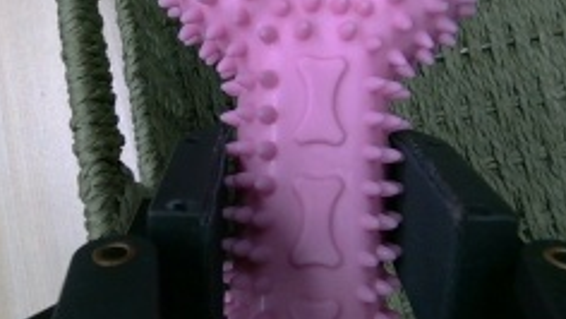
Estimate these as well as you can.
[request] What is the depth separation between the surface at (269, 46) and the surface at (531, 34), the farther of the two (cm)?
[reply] 15.1 cm.
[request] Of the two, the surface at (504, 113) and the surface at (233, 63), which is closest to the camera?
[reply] The surface at (233, 63).
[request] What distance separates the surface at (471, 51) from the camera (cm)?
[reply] 23.0 cm.
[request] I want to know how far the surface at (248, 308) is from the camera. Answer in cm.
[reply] 7.8 cm.
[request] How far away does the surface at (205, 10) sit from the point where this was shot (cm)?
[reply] 7.9 cm.
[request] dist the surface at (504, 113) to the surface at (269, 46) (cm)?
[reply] 17.7 cm.
